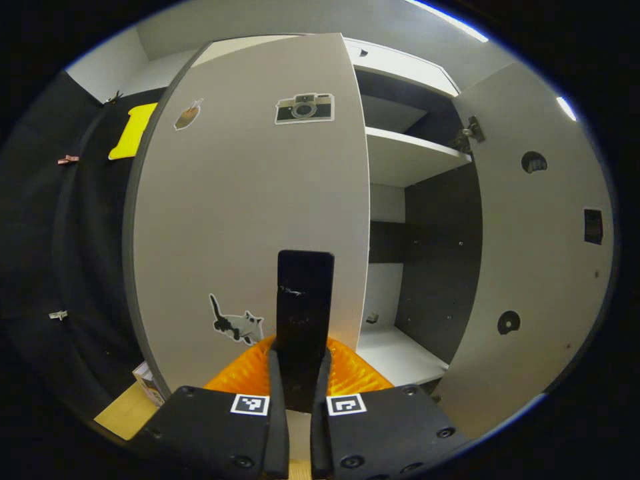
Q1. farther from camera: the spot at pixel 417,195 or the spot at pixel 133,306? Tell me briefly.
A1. It's the spot at pixel 417,195.

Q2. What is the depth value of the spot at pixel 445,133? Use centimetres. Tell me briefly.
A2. Maybe 34 centimeters.

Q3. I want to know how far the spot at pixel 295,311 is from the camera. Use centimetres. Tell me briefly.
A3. 11 centimeters, roughly.

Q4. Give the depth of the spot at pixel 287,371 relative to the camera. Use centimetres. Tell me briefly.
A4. 10 centimeters.

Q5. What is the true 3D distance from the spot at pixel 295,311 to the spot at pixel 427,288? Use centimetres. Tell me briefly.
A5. The distance is about 43 centimeters.

